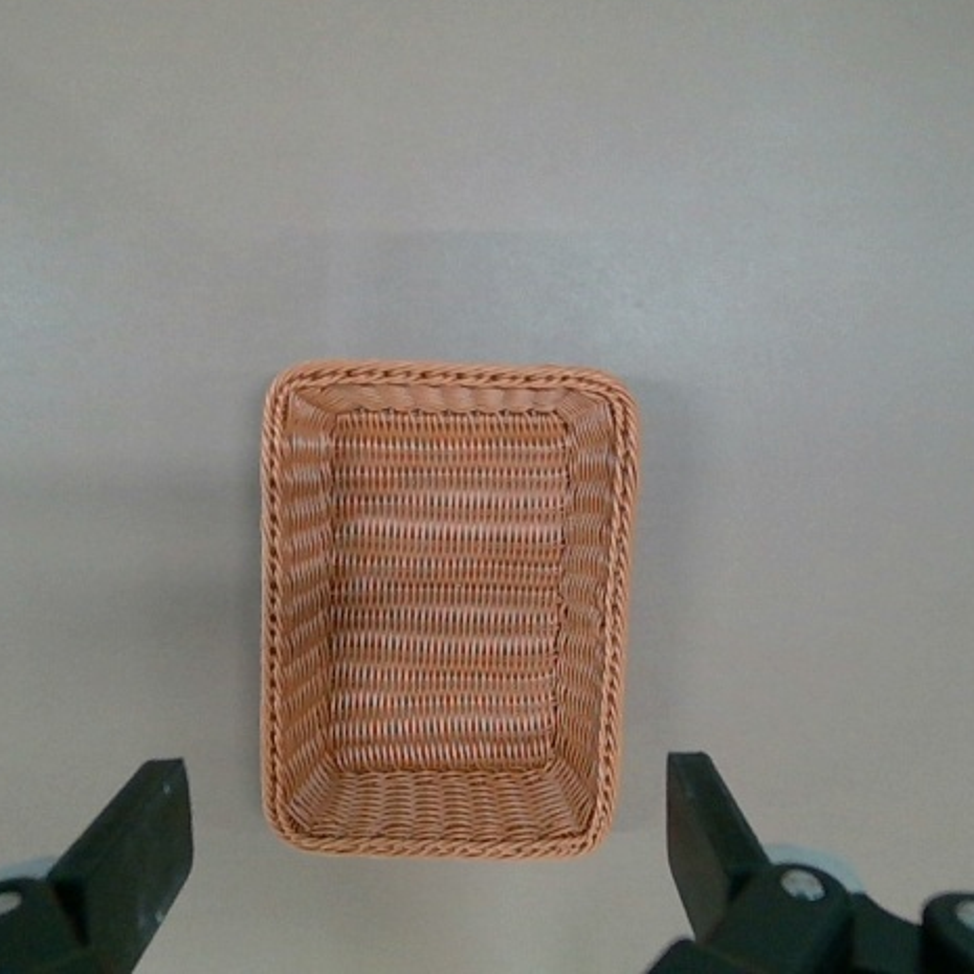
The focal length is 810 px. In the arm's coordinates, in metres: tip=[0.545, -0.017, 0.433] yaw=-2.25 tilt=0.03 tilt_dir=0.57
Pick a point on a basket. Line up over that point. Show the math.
Basket: pixel (447, 503)
Spot straight below the gripper: (476, 494)
Offset right in the image ≈ -0.021 m
Offset up in the image ≈ -0.007 m
Image right, in the arm's axes = (cos(yaw), sin(yaw)) = (cos(-2.25), sin(-2.25)) = (-0.628, -0.778)
Image up, in the arm's axes = (-sin(yaw), cos(yaw)) = (0.778, -0.628)
Move = offset right · image right + offset up · image up = -0.021 · (-0.628, -0.778) + (-0.007) · (0.778, -0.628) = (0.008, 0.021) m
Target = tip + move = (0.545, -0.017) + (0.008, 0.021) = (0.553, 0.004) m
Length of the move = √(0.008² + 0.021²) = 0.022 m
Lined up already (within 0.02 m)? 0.022 ≥ 0.02, so no
